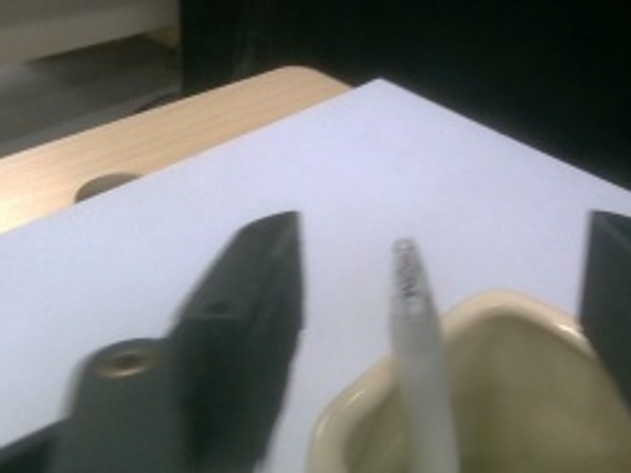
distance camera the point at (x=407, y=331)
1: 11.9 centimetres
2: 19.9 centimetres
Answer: 1: 11.9 centimetres
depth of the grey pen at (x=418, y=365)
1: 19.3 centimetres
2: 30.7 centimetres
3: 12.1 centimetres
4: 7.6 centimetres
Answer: 3: 12.1 centimetres
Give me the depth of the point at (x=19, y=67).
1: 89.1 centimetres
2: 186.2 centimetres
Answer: 2: 186.2 centimetres
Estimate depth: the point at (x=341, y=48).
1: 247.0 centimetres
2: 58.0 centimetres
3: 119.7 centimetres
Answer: 3: 119.7 centimetres
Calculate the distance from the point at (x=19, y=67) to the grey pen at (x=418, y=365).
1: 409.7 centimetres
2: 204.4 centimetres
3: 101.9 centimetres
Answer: 2: 204.4 centimetres
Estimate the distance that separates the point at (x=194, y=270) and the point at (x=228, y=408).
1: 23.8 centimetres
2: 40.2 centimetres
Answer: 1: 23.8 centimetres
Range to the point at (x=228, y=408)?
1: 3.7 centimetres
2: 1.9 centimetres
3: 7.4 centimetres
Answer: 3: 7.4 centimetres
